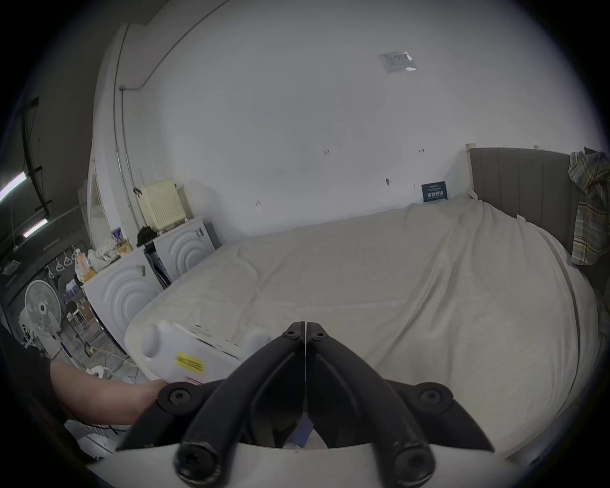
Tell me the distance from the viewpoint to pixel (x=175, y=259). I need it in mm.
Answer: 1211 millimetres
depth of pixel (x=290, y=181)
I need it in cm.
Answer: 125.4 centimetres
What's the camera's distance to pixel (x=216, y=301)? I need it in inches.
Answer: 25.5 inches
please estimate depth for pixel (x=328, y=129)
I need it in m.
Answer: 1.020 metres
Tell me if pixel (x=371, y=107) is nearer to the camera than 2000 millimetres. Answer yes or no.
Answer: yes
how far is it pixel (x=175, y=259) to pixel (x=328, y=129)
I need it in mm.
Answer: 1487 millimetres
